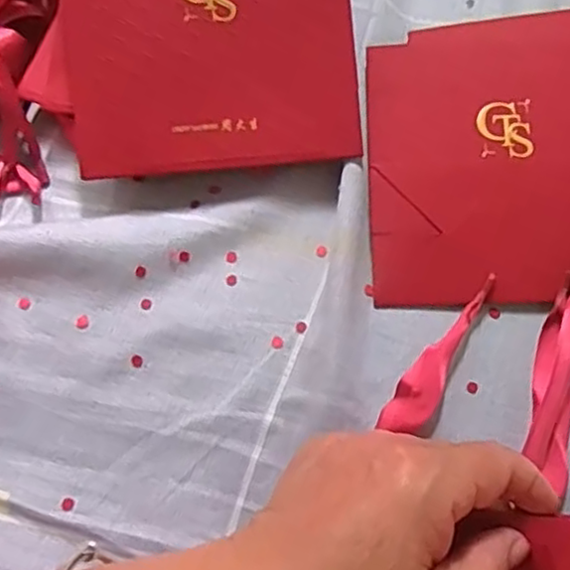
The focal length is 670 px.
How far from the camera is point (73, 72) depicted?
338 millimetres

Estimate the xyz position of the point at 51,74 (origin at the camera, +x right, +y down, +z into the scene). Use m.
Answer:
(-0.116, -0.107, 0.348)

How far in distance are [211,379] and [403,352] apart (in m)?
0.089

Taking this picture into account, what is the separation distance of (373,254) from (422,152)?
5.7cm

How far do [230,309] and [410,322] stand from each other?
0.280 feet

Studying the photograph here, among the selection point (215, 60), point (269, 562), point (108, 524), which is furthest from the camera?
point (215, 60)

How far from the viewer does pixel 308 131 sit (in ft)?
1.077

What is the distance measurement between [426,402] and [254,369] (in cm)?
8.0

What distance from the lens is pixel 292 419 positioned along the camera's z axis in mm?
299

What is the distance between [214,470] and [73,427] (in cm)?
6.6

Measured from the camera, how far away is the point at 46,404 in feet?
1.043

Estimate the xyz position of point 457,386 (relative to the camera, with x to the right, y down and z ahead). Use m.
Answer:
(0.079, 0.046, 0.301)

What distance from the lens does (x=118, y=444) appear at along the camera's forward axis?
0.308m

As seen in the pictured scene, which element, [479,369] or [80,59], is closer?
[479,369]

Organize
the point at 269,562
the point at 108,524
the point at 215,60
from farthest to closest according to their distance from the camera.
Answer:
1. the point at 215,60
2. the point at 108,524
3. the point at 269,562

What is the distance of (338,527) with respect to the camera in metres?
0.216

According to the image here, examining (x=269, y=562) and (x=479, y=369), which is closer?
(x=269, y=562)

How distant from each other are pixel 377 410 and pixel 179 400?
0.293ft

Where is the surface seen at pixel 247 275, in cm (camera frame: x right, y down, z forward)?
(-1.7, -0.5, 32.9)

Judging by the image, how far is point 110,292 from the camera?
0.330 metres

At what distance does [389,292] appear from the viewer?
317 mm

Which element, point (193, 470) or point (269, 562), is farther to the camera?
point (193, 470)

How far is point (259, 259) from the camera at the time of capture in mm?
331
